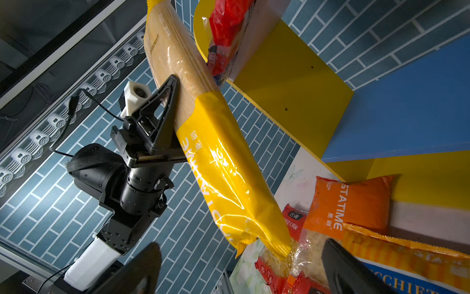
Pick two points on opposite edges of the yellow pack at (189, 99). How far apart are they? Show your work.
True span ≈ 25.6 cm
Edge pixels: (147, 14), (258, 237)
Apparent span = √((258 − 147)² + (237 − 14)²) = 249 px
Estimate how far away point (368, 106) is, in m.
0.346
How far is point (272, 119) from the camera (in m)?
0.361
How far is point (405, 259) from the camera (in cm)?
22.7
